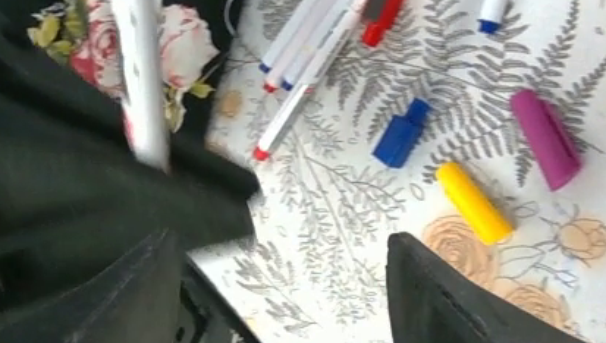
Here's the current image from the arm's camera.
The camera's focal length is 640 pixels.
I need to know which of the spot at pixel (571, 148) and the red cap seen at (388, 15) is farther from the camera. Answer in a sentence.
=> Between the spot at pixel (571, 148) and the red cap seen at (388, 15), the greater distance from the camera belongs to the red cap seen at (388, 15).
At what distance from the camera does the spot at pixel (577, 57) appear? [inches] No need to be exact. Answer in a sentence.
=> Looking through the camera, the spot at pixel (577, 57) is about 10 in away.
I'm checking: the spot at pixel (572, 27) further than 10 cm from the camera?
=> yes
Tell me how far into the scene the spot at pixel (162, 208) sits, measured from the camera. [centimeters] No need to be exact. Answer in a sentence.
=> From the lens, the spot at pixel (162, 208) is about 17 cm away.
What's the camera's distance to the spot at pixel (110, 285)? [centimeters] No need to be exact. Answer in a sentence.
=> From where the picture was taken, the spot at pixel (110, 285) is about 11 cm away.
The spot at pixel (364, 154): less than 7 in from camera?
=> no
